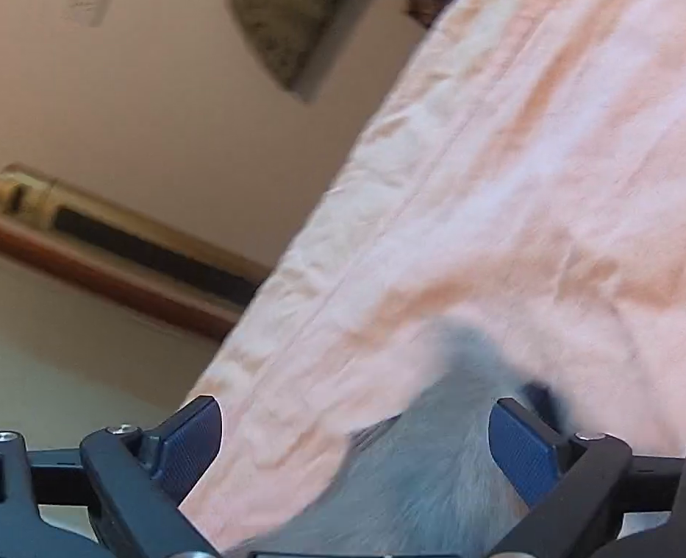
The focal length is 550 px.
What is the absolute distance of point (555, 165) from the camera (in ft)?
0.71

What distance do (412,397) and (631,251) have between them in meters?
0.13

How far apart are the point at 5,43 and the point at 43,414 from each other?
0.90m

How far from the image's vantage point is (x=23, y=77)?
111.8cm

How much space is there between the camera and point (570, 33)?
0.23 metres

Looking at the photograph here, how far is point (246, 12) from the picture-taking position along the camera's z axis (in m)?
1.07

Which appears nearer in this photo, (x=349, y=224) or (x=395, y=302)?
(x=395, y=302)

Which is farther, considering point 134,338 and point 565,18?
point 134,338

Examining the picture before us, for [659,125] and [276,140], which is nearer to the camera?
[659,125]

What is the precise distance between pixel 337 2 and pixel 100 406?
1.08m

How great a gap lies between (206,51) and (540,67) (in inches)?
41.06

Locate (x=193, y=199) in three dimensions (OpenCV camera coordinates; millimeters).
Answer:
(-370, -197, 1313)

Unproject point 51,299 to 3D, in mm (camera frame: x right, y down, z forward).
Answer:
(-819, 59, 1382)

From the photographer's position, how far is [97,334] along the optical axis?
139.3 centimetres

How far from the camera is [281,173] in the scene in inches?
51.41

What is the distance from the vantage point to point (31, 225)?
3.678ft

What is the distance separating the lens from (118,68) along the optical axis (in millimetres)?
1130

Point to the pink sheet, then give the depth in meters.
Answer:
(656,152), 0.163 meters
